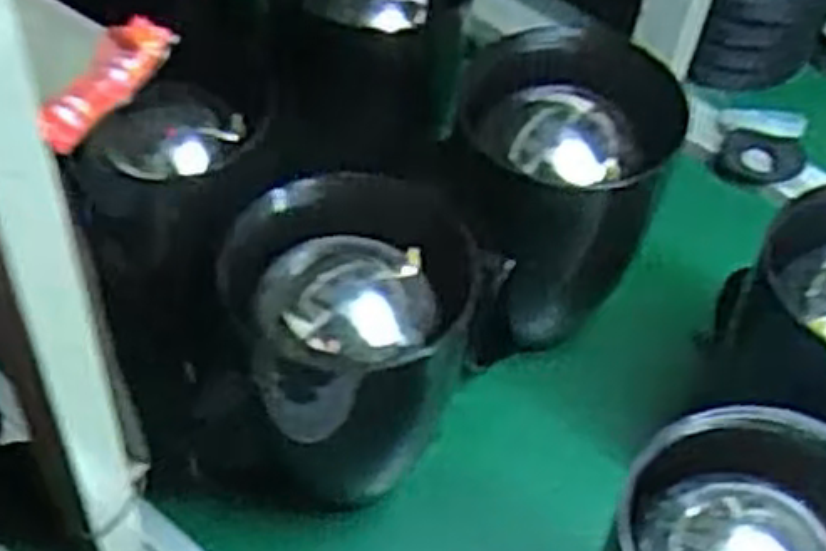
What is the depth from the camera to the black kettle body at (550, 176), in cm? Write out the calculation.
Edges: (619, 35), (480, 367)
Physical span across the view ≈ 22.3 cm
Apparent span = sqrt((619 - 480)^2 + (367 - 35)^2) = 360 px
Focal length ≈ 1160 px
Depth = focal length * physical span / apparent span = 1160 * 22.3 / 360 = 71.9 cm
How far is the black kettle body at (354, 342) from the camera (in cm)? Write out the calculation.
Edges: (335, 174), (335, 513)
Physical span across the view ≈ 19.6 cm
Apparent span = 513 - 174 = 339 px
Depth = focal length * physical span / apparent span = 1160 * 19.6 / 339 = 67.1 cm
